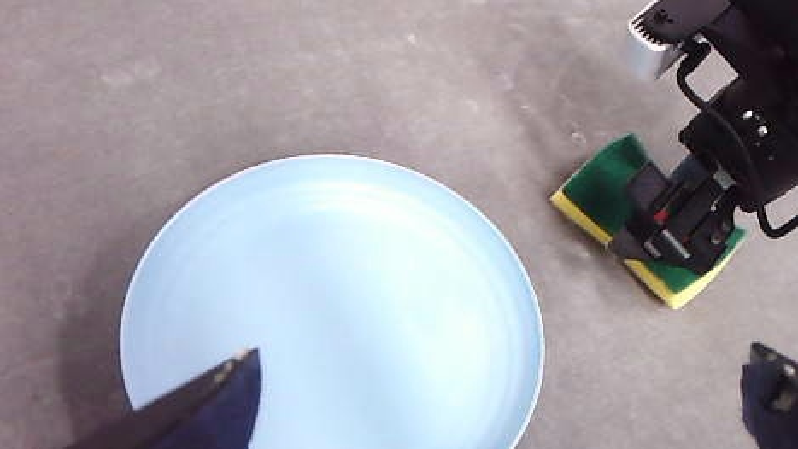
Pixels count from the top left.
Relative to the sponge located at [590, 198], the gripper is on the left.
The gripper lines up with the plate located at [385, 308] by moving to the left.
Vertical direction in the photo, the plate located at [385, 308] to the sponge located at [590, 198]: up.
